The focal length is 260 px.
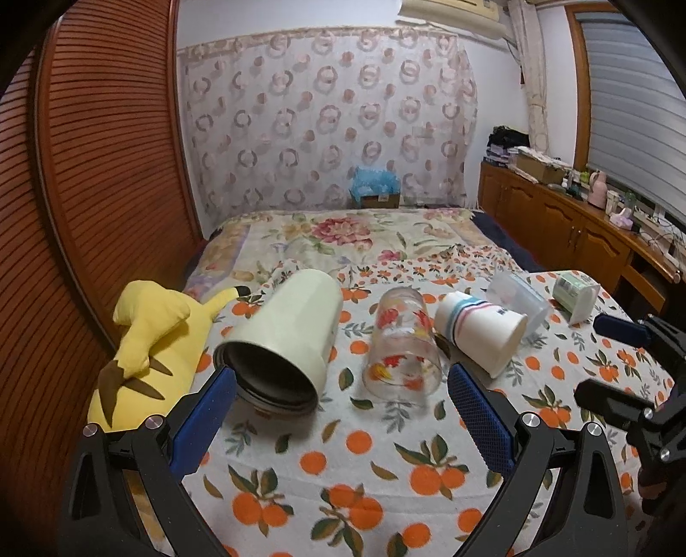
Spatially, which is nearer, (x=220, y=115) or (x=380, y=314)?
(x=380, y=314)

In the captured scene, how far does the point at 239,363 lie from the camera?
0.704 feet

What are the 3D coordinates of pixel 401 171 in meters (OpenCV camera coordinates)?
(0.475, -0.973, 1.930)

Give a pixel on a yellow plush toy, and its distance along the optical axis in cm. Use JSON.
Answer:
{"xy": [146, 339], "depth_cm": 35.2}

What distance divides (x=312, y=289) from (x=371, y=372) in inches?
3.75

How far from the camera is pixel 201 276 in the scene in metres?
0.795

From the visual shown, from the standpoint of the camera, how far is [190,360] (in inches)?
16.71

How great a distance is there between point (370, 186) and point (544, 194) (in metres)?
1.289

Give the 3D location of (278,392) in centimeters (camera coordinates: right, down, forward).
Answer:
(-5.9, 9.2, 22.5)

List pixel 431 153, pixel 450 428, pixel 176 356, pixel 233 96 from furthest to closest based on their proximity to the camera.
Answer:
pixel 431 153 > pixel 233 96 > pixel 176 356 > pixel 450 428

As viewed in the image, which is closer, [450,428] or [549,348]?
[450,428]

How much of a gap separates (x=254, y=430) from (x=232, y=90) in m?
2.155

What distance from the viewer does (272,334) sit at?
6.89 inches

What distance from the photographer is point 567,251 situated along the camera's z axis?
3.707 feet

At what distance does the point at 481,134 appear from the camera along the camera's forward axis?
68.93 inches

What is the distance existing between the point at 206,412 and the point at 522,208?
6.796 ft

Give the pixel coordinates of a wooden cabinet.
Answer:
(570,223)

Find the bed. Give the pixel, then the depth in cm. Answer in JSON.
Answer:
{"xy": [343, 471], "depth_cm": 16.9}

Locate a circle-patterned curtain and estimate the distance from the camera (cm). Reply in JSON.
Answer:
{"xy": [330, 124], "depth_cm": 168.7}

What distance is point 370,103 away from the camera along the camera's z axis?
1606 mm

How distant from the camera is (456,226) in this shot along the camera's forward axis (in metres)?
1.232

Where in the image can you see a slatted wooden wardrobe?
(99, 180)
